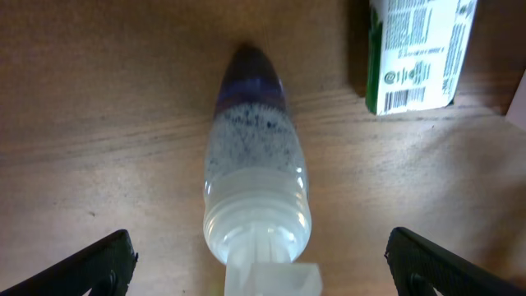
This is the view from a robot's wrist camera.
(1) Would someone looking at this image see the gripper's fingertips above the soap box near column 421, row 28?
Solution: No.
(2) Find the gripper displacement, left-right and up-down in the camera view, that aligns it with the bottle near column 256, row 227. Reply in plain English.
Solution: That's 0.1 centimetres to the left and 1.0 centimetres up.
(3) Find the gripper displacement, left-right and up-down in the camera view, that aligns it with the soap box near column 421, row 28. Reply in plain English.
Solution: That's 9.3 centimetres to the right and 6.7 centimetres up.
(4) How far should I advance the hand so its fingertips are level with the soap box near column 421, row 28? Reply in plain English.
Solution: 10.0 centimetres.
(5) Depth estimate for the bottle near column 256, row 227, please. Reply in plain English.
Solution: That's 8.8 centimetres.
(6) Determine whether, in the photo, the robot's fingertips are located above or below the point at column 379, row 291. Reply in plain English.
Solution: The robot's fingertips appear above the point at column 379, row 291 in the photo.
